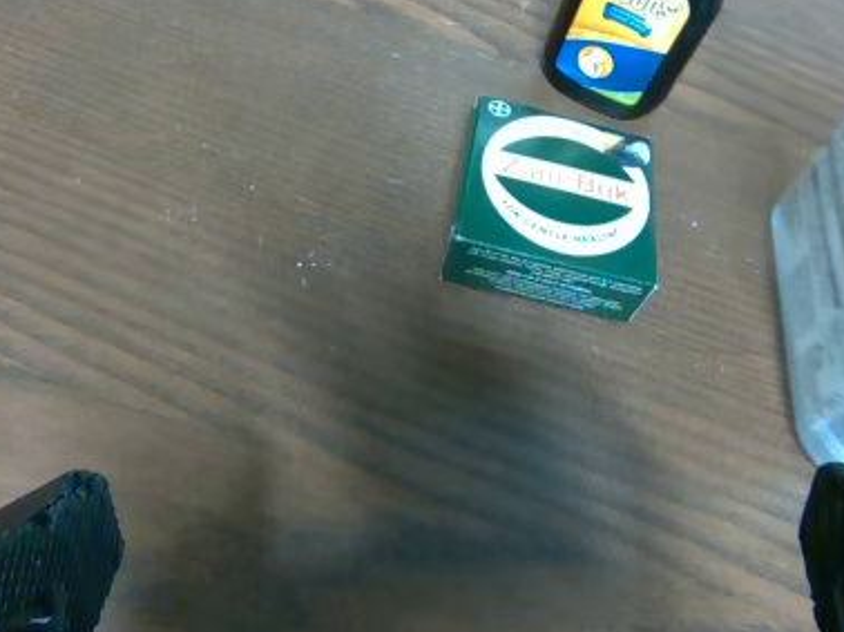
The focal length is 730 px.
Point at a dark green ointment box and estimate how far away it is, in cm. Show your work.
Pixel: (554, 224)
Opposite edges: (460, 187), (654, 232)
Apparent span = sqrt((654 - 460)**2 + (232 - 187)**2) = 199 px
Actual span ~ 6.3 cm
Depth = focal length * actual span / apparent span = 730 * 6.3 / 199 = 23.1 cm
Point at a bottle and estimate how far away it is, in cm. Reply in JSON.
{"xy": [639, 10], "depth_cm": 25.3}
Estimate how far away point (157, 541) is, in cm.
17.9
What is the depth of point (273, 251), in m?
0.23
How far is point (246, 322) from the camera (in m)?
0.21
